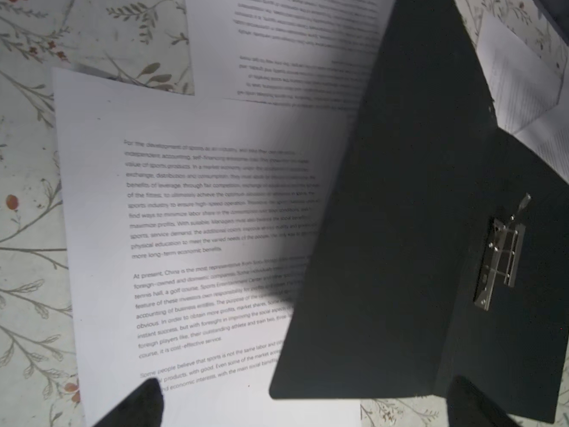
The horizontal and vertical correction to target the sheet at pixel 197,182 is 7.6 centimeters left and 2.2 centimeters up.
Comparing the folder with the metal clip, the fingertips are nearer to the folder.
Looking down the gripper's axis, the fingertips are behind the sheet at pixel 197,182 by 14.4 centimeters.
